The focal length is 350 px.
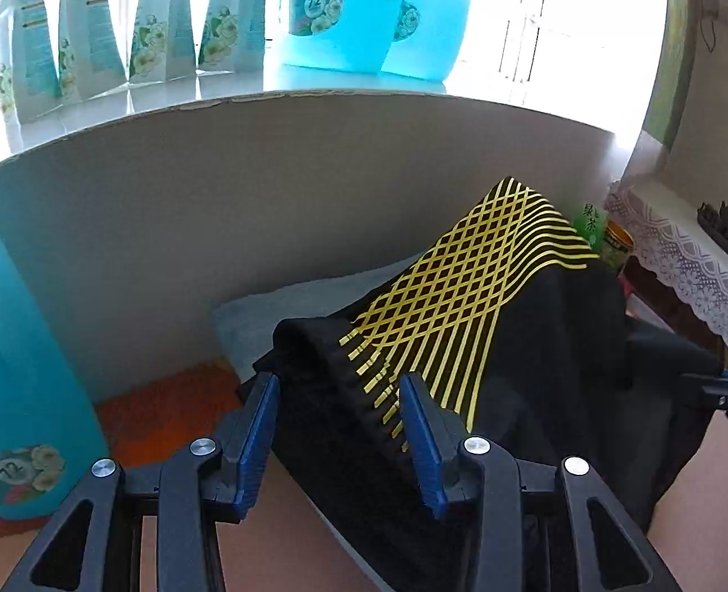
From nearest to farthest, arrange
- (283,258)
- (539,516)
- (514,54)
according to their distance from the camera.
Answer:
1. (539,516)
2. (283,258)
3. (514,54)

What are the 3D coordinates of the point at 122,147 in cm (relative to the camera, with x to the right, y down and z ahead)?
(-12.5, -7.8, 13.6)

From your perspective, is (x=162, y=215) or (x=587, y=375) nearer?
(x=162, y=215)

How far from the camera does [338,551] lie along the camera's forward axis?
0.16 meters

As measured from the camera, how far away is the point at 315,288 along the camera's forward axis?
224mm

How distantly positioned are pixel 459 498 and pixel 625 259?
0.60 m

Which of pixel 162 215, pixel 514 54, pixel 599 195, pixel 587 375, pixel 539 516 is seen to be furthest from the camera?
pixel 514 54

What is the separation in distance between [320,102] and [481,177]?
214 millimetres

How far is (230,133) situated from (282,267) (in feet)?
0.37

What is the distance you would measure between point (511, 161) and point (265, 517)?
41.5 cm

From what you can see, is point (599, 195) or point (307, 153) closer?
point (307, 153)

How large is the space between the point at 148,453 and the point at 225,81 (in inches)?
10.75

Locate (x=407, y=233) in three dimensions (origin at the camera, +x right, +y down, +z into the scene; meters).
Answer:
(0.041, -0.059, 0.320)

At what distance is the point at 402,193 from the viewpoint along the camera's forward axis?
0.29 metres

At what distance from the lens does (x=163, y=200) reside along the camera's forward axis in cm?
17.0

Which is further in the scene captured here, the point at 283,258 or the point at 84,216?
the point at 283,258

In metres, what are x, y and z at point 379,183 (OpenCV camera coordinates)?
(0.013, -0.089, 0.264)

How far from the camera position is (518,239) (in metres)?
0.24

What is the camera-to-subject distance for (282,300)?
0.21m

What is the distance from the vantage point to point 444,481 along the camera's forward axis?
0.07m

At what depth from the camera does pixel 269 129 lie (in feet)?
0.61

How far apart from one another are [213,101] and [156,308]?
0.14m

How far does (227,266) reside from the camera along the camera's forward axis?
226mm
